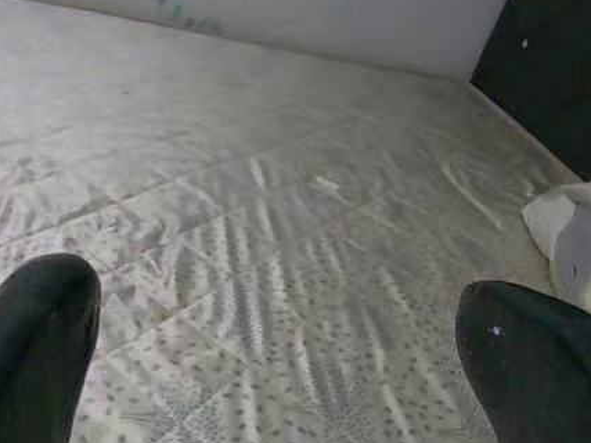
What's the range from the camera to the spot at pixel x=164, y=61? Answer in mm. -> That's 1112mm.
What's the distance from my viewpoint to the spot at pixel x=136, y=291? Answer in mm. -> Around 565mm.
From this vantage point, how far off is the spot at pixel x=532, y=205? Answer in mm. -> Estimated at 936mm.
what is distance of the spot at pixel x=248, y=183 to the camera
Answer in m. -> About 0.809m.
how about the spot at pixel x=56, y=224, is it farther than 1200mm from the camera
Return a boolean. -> False
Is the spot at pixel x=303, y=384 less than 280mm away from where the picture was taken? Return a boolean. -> False
